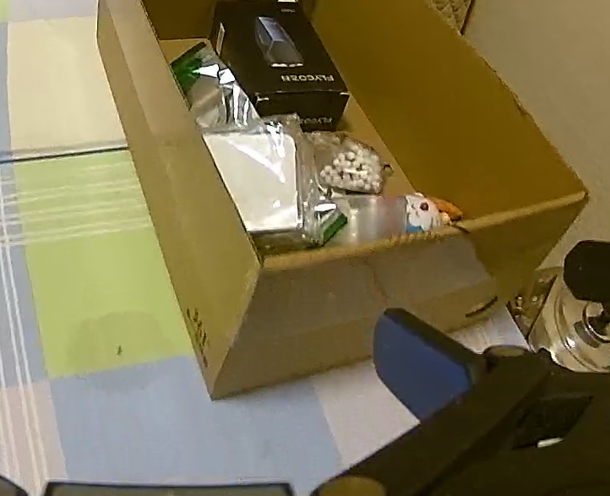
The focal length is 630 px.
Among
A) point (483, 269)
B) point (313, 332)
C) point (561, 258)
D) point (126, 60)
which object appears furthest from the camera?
point (561, 258)

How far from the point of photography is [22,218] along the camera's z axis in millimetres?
382

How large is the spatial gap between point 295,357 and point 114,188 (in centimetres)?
18.2

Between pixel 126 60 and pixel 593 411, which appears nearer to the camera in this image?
pixel 593 411

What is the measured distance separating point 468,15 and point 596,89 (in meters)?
0.305

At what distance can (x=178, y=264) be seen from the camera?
36.0 cm

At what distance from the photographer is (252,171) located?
0.346m

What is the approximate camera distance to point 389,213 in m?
0.379

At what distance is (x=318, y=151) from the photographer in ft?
1.421

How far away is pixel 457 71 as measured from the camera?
0.420 m

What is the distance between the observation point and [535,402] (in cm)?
9.0

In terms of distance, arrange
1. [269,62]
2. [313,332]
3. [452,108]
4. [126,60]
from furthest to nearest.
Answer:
[269,62], [452,108], [126,60], [313,332]

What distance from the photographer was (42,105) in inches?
17.56

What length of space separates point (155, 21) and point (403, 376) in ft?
1.512

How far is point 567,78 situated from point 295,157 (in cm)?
69.4

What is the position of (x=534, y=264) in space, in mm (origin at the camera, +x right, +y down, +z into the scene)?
(146, 14, 382)

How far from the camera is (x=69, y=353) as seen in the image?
33.8 centimetres

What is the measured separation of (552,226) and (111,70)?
1.121 ft

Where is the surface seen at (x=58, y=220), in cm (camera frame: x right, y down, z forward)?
(-16.0, -1.6, 39.0)

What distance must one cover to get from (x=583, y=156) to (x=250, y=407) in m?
0.731

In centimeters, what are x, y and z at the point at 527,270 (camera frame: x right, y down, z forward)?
(14.2, 1.7, 38.4)

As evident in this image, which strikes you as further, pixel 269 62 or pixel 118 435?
pixel 269 62

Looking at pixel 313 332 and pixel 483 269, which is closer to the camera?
pixel 313 332
